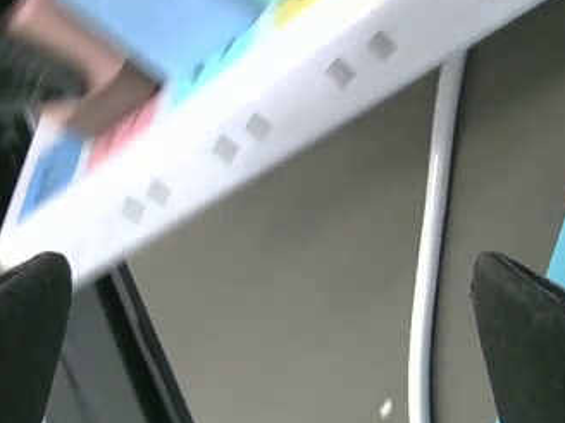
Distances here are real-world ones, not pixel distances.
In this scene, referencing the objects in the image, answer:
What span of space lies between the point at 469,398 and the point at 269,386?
10.6cm

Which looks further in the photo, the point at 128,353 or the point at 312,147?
the point at 128,353

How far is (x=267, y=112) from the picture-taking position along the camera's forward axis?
0.574 feet

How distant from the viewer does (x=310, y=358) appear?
0.291 m

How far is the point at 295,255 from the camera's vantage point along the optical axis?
11.66 inches

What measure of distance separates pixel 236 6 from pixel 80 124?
69mm

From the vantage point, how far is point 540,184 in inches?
8.28

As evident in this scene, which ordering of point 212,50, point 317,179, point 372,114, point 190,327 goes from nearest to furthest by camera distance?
1. point 212,50
2. point 372,114
3. point 317,179
4. point 190,327

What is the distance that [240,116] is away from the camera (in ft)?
0.577

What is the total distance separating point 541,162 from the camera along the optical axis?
20.9 centimetres

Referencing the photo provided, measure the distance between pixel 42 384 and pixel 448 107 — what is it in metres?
0.157

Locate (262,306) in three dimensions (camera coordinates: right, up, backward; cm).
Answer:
(-0.9, -4.4, -31.5)

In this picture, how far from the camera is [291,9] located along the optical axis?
17.3 cm

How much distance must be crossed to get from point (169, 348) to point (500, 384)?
0.870ft

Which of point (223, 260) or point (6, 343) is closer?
point (6, 343)

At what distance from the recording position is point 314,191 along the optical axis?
0.287m

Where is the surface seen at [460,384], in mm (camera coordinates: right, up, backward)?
(61, -59, -235)

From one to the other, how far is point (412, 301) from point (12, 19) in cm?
16.4

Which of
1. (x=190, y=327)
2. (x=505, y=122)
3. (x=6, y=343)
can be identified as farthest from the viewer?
(x=190, y=327)

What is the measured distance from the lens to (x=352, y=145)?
0.269 metres

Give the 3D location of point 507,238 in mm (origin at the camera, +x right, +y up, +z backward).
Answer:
(73, -9, -220)

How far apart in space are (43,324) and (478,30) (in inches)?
4.47

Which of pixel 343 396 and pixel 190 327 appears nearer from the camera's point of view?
pixel 343 396
